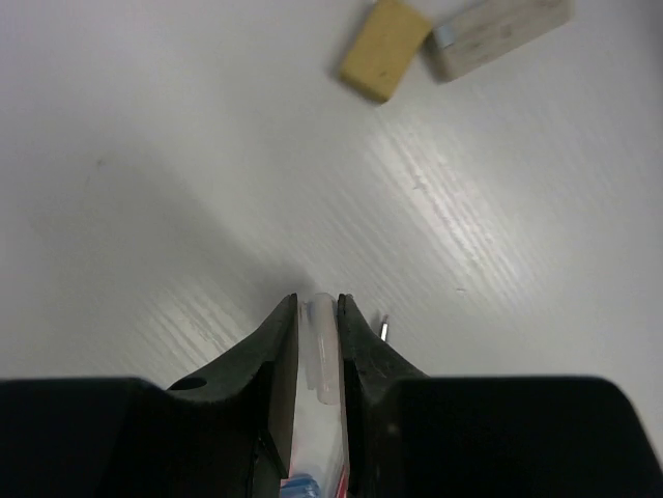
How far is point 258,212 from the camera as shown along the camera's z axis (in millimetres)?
163

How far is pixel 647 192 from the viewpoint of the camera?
0.18 meters

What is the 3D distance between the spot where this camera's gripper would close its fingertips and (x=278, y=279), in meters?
0.03

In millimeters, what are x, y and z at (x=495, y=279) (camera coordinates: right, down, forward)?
(72, 12, 182)

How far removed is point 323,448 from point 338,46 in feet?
0.56

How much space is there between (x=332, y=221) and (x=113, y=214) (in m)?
0.08

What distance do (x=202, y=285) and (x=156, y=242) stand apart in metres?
0.02

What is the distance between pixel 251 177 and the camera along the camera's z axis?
16.0cm

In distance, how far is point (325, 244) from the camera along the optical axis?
169mm

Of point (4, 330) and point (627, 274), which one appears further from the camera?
point (627, 274)

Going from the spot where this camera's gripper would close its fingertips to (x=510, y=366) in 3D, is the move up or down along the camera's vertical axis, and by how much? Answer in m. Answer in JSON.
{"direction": "down", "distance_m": 0.035}

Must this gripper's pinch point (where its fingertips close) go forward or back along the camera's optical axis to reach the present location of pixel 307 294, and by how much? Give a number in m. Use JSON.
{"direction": "forward", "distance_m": 0.023}

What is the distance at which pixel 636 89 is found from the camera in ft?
0.57

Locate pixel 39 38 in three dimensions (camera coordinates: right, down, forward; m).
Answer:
(-0.102, -0.074, 0.141)

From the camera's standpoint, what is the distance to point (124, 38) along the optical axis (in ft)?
0.47

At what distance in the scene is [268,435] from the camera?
7.4cm

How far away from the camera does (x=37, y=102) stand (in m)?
0.14

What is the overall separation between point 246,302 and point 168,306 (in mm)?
31

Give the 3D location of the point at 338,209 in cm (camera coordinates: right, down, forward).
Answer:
(0.2, -1.7, 16.7)

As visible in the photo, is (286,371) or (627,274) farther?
(627,274)

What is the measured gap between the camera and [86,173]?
15.2 cm

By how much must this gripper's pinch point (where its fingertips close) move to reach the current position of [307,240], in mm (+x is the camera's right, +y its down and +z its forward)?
(-6, -24, 18)

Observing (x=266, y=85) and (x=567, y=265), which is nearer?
(x=266, y=85)

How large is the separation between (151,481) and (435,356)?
0.540 ft

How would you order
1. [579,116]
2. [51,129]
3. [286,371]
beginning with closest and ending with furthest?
[286,371]
[51,129]
[579,116]

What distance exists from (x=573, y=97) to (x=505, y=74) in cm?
3.3

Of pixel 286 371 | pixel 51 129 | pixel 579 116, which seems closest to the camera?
pixel 286 371
